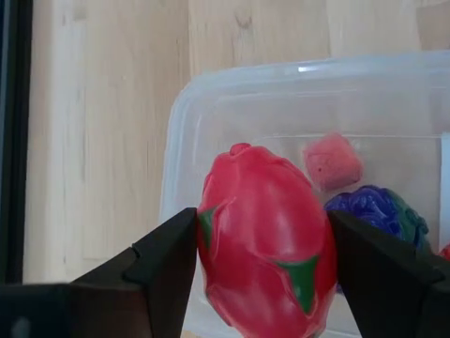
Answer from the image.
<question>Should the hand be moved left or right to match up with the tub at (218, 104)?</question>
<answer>left</answer>
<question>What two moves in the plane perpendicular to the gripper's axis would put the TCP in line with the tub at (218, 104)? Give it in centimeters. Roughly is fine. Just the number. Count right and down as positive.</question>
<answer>-2, -3</answer>
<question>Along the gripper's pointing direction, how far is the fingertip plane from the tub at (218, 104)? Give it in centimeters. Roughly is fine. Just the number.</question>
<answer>9</answer>
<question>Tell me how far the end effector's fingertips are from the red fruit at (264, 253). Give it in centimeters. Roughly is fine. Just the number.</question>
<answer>3</answer>
